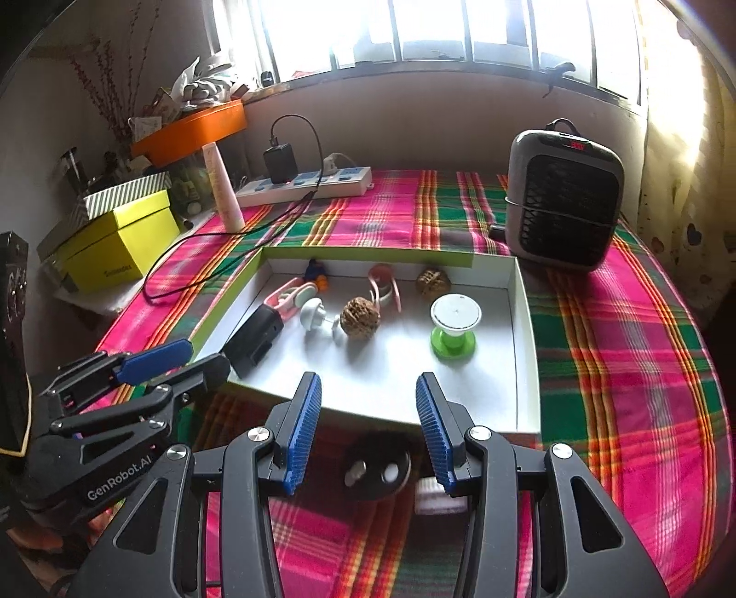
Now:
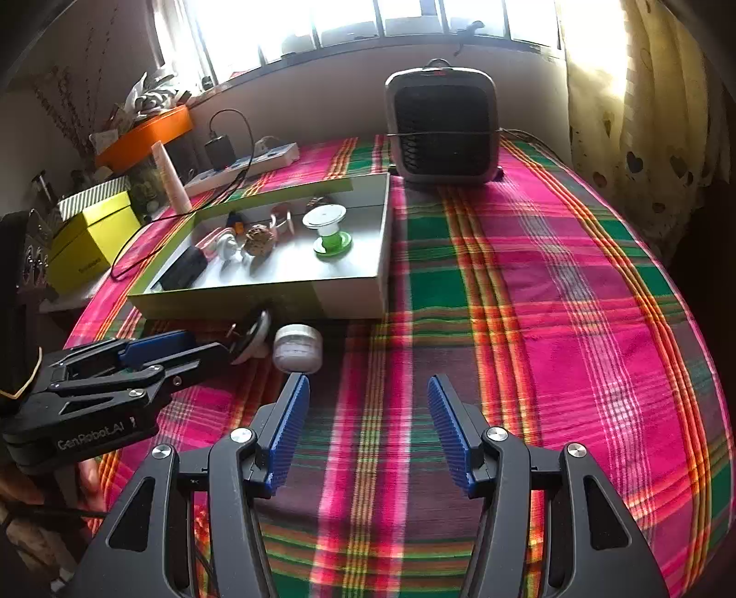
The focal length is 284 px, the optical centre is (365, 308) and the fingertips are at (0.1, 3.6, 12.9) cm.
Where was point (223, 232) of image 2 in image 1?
[304, 289]
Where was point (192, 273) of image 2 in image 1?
[265, 340]
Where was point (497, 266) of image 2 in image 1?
[610, 391]
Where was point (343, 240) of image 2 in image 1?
[467, 341]
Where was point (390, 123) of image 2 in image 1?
[515, 189]
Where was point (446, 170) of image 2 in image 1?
[559, 254]
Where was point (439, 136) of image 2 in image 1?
[564, 219]
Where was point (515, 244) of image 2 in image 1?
[622, 363]
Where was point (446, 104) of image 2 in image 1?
[579, 185]
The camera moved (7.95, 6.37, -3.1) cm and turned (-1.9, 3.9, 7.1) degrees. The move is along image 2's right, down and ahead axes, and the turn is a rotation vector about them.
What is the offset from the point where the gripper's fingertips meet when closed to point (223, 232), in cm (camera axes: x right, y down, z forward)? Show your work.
Same point in image 1: (304, 289)
Lens distortion: too large to triangulate
Depth ≈ 26.6 cm
Right of the camera ≈ -15.1 cm
Down from the camera ≈ -8.0 cm
Offset = (right, down, depth) − fingertips = (-15.1, -8.0, 26.6) − (0.1, 3.6, 12.9) = (-15.2, -11.6, 13.7) cm
Between the fingers? no
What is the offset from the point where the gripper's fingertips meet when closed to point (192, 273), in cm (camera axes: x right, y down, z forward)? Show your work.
Same point in image 1: (265, 340)
Lens distortion: too large to triangulate
Depth ≈ 23.6 cm
Right of the camera ≈ -16.7 cm
Down from the camera ≈ -3.4 cm
Offset = (right, down, depth) − fingertips = (-16.7, -3.4, 23.6) − (0.1, 3.6, 12.9) = (-16.8, -7.0, 10.7) cm
Between the fingers? no
